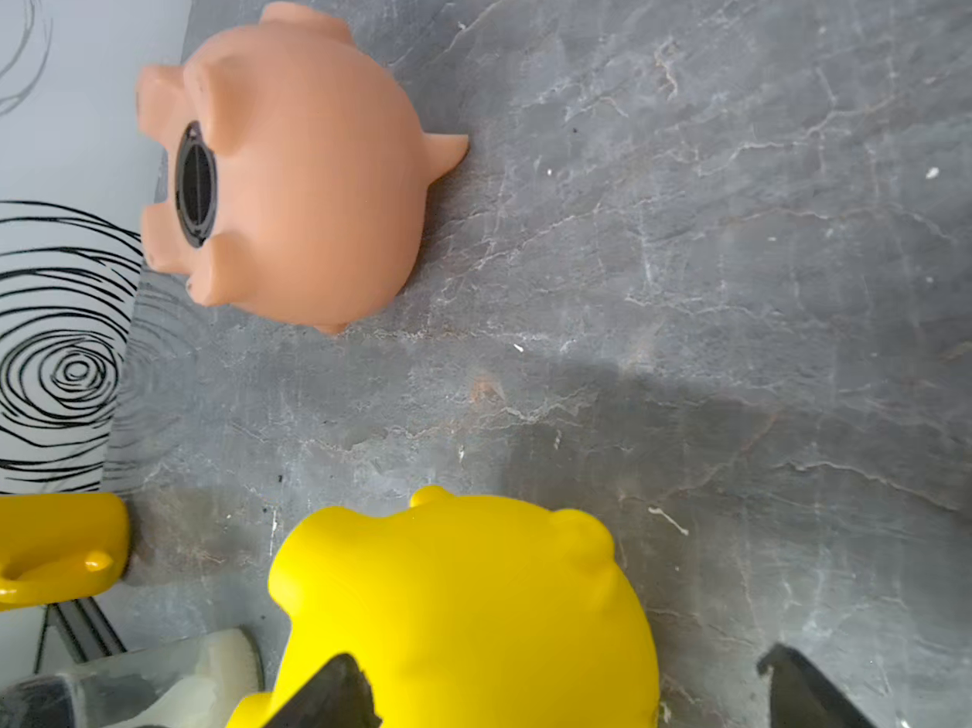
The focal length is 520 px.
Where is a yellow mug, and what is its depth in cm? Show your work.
Position in the image: (28, 552)
Edges: (31, 494), (35, 606)
Apparent size = sqrt((35 - 31)^2 + (606 - 494)^2) = 112 px
Actual size: about 8.3 cm
Depth = focal length * actual size / apparent size = 520 * 8.3 / 112 = 38.5 cm
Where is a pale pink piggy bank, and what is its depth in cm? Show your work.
Position in the image: (295, 168)
Edges: (215, 306), (345, 23)
Apparent size = sqrt((345 - 215)^2 + (306 - 23)^2) = 311 px
Actual size: about 11.8 cm
Depth = focal length * actual size / apparent size = 520 * 11.8 / 311 = 19.7 cm
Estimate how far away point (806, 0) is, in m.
0.169
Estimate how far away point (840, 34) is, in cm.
16.1
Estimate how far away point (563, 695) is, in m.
0.120
